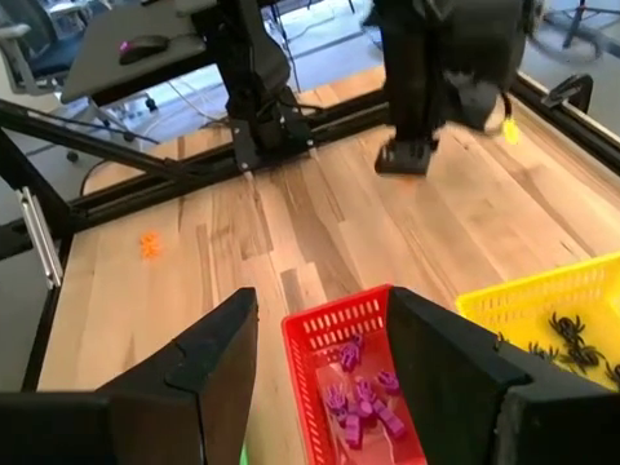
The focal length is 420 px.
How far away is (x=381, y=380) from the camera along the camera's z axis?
38.7 cm

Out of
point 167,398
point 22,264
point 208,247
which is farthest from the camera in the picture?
point 22,264

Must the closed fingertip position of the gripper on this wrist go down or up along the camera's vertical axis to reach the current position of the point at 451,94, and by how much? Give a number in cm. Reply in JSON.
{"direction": "up", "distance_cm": 16.2}

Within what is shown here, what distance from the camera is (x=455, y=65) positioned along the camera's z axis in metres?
0.392

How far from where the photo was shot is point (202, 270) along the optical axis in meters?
0.547

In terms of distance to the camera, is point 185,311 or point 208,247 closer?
point 185,311

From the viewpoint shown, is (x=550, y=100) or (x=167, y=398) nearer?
(x=167, y=398)

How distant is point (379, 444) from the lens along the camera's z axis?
1.166 ft

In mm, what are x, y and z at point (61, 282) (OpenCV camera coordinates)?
(-366, 73, 594)

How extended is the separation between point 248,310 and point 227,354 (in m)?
0.018

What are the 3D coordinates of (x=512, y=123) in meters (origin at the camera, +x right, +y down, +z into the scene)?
(0.282, -0.153, 0.599)

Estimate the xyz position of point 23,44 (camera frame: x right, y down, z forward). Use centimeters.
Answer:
(-160.5, -105.3, 223.8)

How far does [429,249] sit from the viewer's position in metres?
0.486

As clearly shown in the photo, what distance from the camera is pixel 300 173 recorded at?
63.4 cm

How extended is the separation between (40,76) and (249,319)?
2884 mm

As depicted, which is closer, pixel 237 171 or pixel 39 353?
pixel 39 353

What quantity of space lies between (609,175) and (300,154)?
40.3 cm

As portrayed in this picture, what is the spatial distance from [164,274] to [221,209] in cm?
12.8

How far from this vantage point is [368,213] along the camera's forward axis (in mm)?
548

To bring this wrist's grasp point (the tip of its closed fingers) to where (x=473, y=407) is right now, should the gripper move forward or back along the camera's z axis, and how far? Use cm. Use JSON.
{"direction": "back", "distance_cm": 4.2}

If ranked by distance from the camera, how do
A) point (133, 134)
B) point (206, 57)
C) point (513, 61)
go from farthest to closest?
1. point (133, 134)
2. point (206, 57)
3. point (513, 61)

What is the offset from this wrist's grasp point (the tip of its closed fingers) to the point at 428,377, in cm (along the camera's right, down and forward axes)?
(1.8, 1.0, -2.8)

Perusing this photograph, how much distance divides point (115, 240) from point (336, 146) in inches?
14.66

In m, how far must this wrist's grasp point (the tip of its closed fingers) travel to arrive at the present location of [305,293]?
0.378

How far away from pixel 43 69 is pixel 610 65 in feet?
9.727

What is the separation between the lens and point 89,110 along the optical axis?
2.681m

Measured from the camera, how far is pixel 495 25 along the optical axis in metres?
0.358
